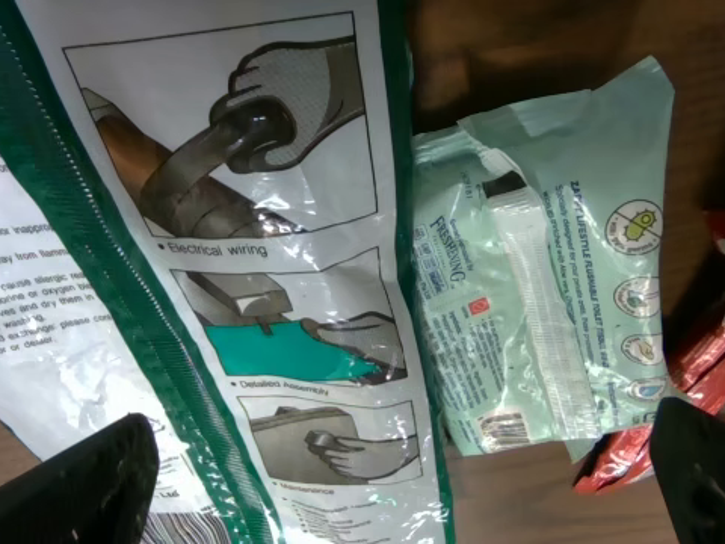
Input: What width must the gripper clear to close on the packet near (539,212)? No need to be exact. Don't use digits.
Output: six centimetres
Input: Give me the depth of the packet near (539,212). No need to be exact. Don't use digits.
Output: eleven centimetres
